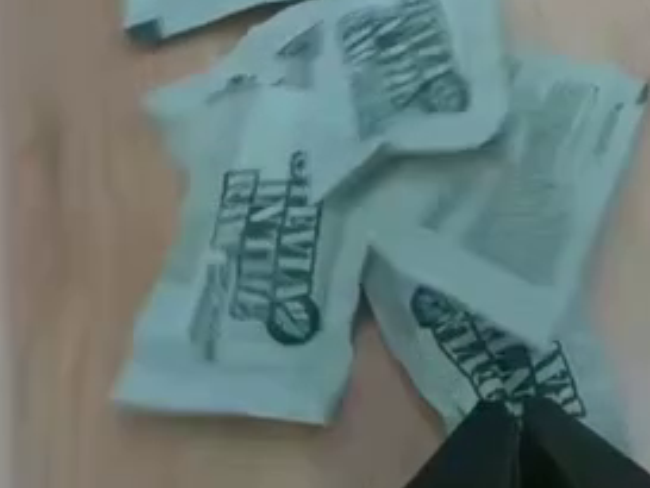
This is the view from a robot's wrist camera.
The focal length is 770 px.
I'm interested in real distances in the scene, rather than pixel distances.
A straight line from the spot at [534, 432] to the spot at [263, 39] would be 10.0 centimetres long.
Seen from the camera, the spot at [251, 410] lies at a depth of 12.3 centimetres.
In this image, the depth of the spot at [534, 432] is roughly 9.1 centimetres.
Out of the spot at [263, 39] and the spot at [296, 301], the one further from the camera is the spot at [263, 39].
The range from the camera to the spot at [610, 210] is 12.9 centimetres.
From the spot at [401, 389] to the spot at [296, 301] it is 2.2 centimetres.
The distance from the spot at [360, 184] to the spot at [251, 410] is 4.2 centimetres.
